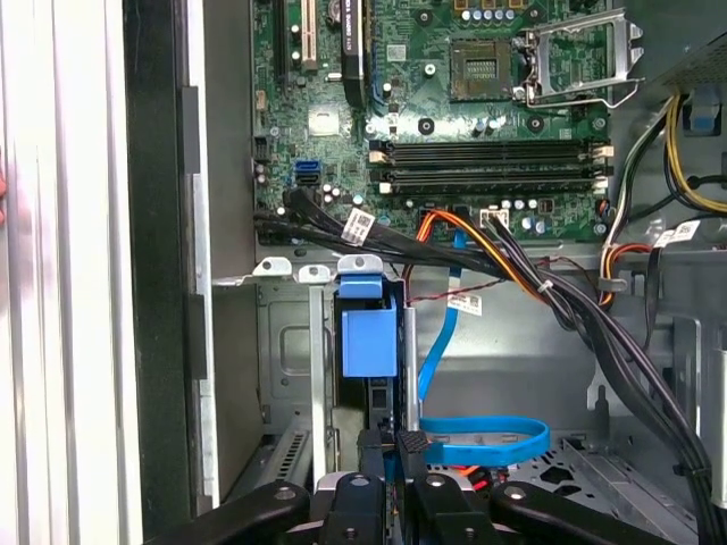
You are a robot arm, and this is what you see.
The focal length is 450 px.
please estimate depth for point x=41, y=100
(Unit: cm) about 33.9cm
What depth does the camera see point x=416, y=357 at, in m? about 0.189m
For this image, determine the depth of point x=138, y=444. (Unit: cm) about 16.4cm
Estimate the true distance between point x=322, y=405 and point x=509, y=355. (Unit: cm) about 19.8cm
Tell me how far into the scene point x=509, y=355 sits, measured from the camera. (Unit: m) about 0.334m
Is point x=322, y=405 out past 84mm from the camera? yes
